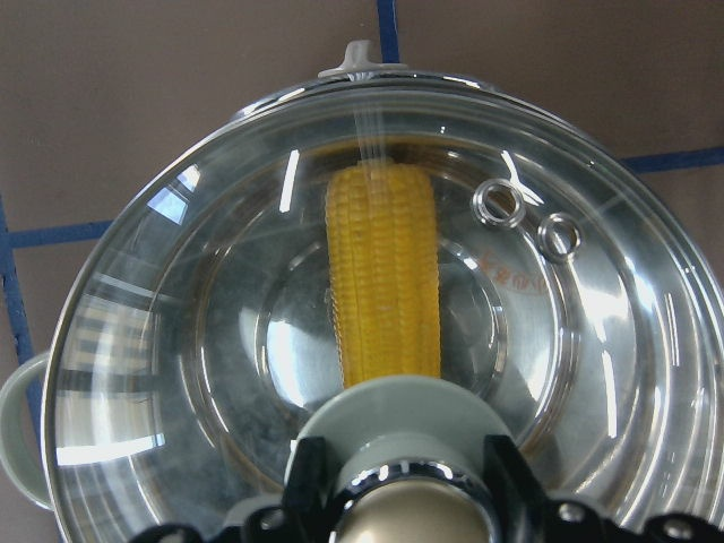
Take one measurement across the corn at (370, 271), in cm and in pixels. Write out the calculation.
Actual size ≈ 4.8 cm
Endpoints: (330, 275), (437, 267)
Apparent size = √((437 - 330)² + (275 - 267)²) = 107 px
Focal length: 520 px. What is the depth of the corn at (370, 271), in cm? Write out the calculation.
Distance from the camera = focal length × actual size / apparent size = 520 × 4.8 / 107 = 23.3 cm
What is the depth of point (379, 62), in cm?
29.9
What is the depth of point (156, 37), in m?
0.29
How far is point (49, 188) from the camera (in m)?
0.30
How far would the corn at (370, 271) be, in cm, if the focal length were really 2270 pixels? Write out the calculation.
Distance from the camera = focal length × actual size / apparent size = 2270 × 4.8 / 107 = 101.8 cm
